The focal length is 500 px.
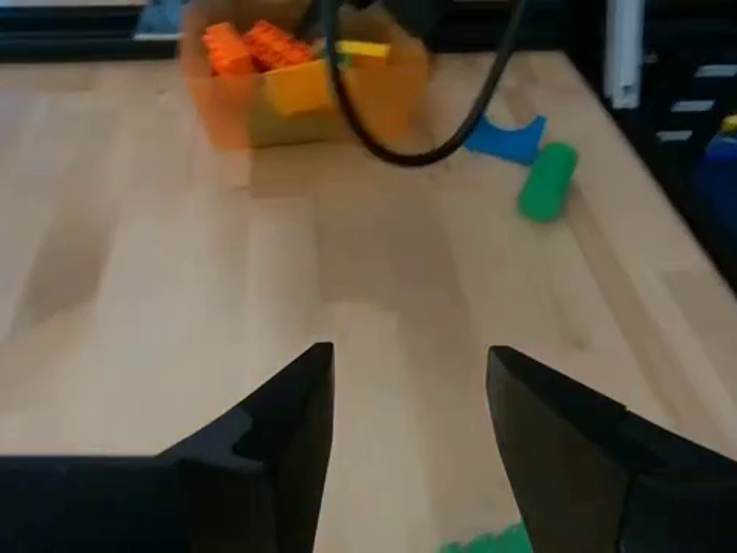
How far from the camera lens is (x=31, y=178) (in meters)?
0.370

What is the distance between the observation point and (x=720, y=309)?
33.1 cm

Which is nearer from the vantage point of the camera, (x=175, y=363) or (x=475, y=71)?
(x=175, y=363)

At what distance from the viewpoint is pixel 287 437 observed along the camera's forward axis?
0.214 feet

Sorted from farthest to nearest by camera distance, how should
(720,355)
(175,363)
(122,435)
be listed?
1. (720,355)
2. (175,363)
3. (122,435)

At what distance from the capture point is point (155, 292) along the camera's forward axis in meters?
0.314

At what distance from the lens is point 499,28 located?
53.1 cm

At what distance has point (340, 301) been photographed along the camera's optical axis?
12.52 inches

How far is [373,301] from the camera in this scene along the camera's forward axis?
1.048 ft

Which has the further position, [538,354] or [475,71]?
[475,71]

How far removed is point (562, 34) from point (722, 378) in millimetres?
392

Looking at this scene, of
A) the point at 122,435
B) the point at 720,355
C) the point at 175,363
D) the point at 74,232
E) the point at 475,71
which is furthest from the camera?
the point at 475,71

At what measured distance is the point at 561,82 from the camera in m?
0.492

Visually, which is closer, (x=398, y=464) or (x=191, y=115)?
(x=398, y=464)

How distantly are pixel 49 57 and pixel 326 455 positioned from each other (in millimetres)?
531

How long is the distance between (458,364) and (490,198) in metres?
0.149

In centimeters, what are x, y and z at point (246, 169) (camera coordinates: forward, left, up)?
(38.9, 9.6, 8.4)

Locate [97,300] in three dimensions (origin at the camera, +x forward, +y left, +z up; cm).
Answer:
(30.7, 17.2, -1.5)

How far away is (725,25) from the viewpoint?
0.506m

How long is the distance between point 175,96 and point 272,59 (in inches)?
4.09

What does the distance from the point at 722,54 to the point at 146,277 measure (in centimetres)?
59.6

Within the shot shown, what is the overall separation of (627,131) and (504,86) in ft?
0.387

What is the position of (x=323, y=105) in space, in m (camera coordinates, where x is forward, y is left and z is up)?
(0.390, 0.036, 0.134)
